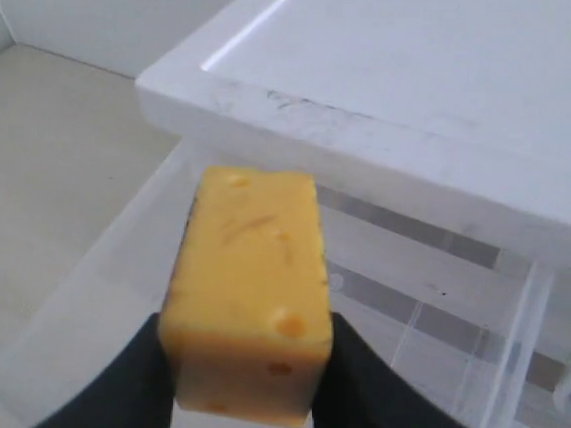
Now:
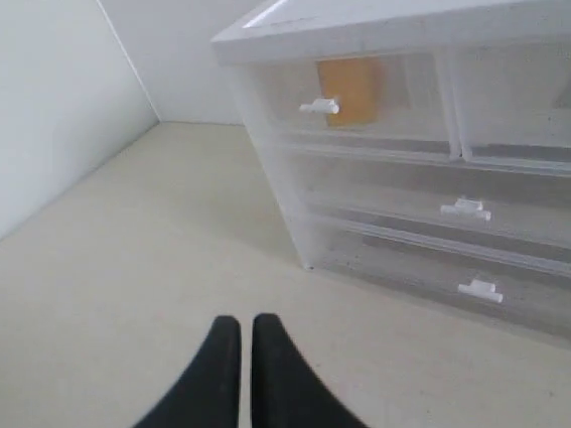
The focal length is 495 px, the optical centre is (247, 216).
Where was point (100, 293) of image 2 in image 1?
out of view
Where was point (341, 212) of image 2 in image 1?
hidden
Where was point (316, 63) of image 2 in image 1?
[346, 193]
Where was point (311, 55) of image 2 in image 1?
[347, 190]
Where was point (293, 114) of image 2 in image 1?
hidden
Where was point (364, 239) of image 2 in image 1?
hidden
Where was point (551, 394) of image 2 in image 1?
out of view
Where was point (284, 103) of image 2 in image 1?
hidden
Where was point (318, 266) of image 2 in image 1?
hidden
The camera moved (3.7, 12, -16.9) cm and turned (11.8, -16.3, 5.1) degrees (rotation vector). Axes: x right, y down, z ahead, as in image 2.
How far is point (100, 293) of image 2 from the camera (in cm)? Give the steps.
Same point in image 1: out of view, so can't triangulate
Depth by eye ≈ 60.4 cm
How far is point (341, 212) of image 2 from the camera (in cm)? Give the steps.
Same point in image 1: hidden, so can't triangulate
Depth by eye ≈ 41.2 cm
